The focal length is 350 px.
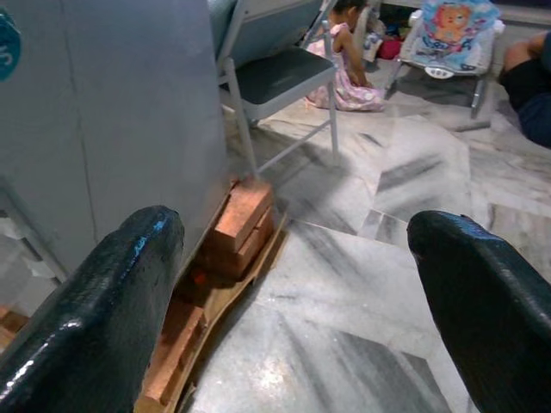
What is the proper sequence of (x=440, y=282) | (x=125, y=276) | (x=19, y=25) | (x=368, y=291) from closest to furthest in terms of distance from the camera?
1. (x=125, y=276)
2. (x=440, y=282)
3. (x=19, y=25)
4. (x=368, y=291)

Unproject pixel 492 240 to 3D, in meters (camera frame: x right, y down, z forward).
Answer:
(0.047, 0.008, 0.075)

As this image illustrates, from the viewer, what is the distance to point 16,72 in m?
0.31

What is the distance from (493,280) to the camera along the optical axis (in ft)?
0.22

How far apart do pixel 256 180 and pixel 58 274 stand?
0.59 meters

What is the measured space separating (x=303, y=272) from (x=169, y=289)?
0.90 metres

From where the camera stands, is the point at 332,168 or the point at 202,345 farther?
the point at 332,168

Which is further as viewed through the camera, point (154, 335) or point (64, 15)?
point (64, 15)

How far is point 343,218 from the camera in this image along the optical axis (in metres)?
1.11

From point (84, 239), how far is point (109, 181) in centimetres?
8.1

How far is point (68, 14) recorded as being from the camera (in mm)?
350

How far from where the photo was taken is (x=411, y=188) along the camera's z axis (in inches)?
48.02

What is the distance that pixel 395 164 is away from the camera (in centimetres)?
130.9

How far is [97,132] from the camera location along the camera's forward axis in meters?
0.42

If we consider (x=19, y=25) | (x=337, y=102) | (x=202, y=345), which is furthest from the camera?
(x=337, y=102)

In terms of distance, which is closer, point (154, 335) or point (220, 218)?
point (154, 335)

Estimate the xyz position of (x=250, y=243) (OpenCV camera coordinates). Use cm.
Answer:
(-6.4, 10.7, 88.5)

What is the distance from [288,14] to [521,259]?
0.91 m

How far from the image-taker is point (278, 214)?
43.85 inches

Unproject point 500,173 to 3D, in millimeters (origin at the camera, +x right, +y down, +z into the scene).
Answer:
(844, -106, 1294)

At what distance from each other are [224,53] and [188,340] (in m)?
0.64

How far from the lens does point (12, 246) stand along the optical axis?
38.3 cm

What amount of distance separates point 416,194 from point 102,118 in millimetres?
1047
